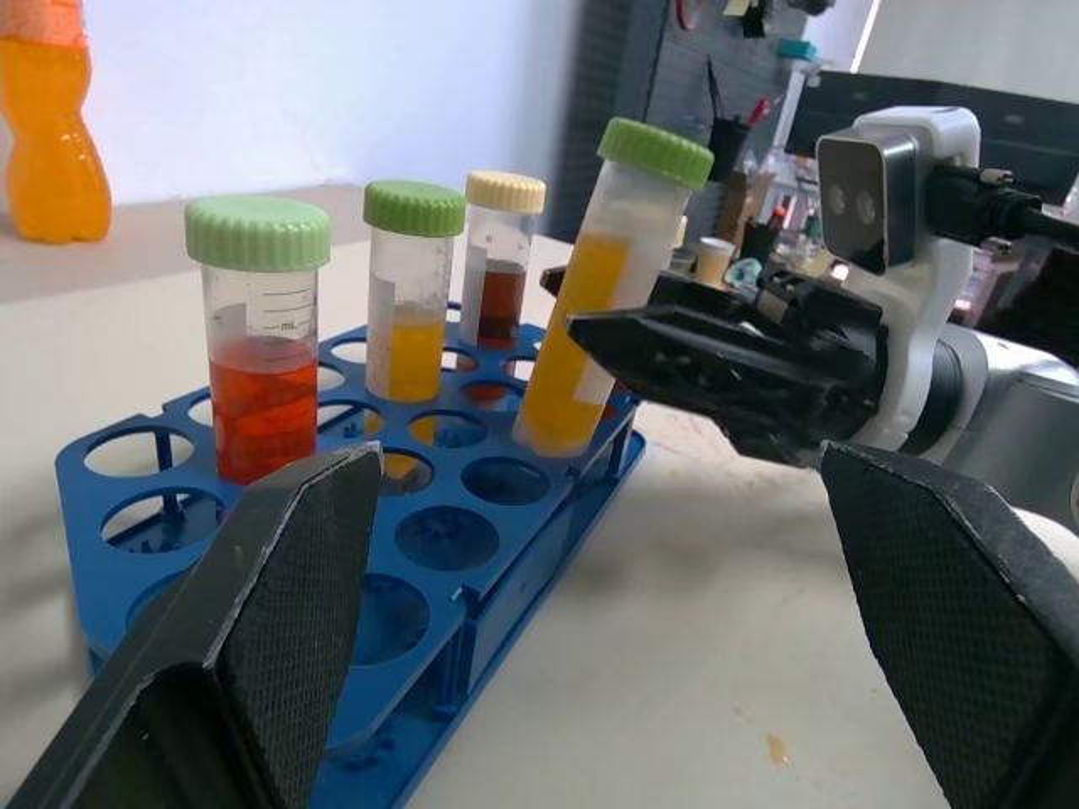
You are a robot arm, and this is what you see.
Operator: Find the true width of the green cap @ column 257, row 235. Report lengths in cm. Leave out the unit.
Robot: 3.3
